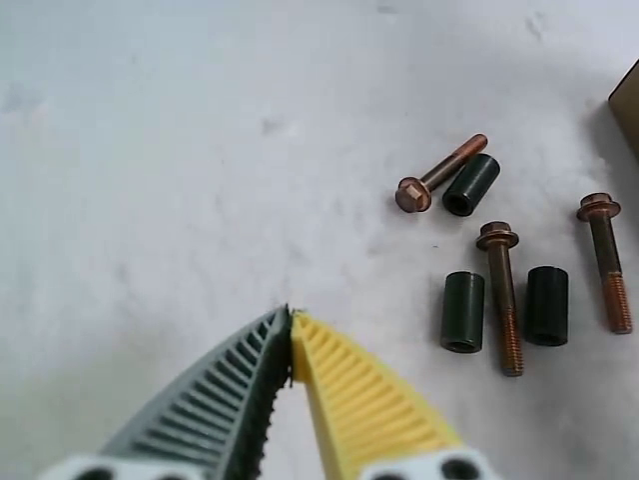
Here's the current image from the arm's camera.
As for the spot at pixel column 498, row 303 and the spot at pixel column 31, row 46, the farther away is the spot at pixel column 31, row 46.
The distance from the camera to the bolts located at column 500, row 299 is 216 mm.
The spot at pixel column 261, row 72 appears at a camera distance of 291 mm.
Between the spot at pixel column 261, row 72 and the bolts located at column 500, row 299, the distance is 199 mm.
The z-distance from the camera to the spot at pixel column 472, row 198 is 235 mm.
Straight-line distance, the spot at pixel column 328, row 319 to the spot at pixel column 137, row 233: 106 mm.
